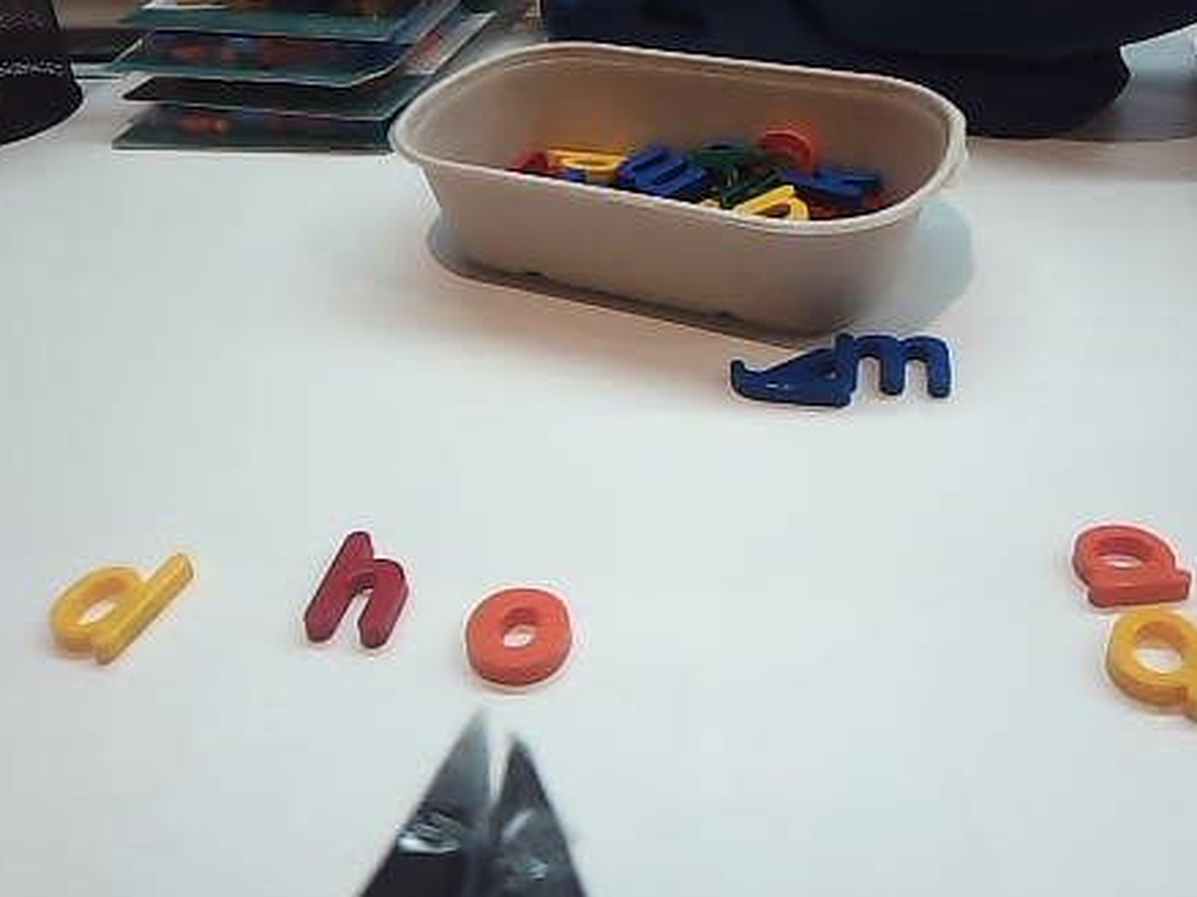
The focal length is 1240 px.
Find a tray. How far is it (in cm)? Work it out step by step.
Location: (672, 227)
Edges: (402, 155), (919, 214)
Size in the image = sqrt((919 - 402)**2 + (214 - 155)**2) = 520 px
Real size ~ 16.5 cm
Depth = focal length * real size / size in the image = 1240 * 16.5 / 520 = 39.3 cm
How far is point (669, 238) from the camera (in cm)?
37.6
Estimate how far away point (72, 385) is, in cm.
39.2
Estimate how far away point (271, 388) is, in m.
0.38
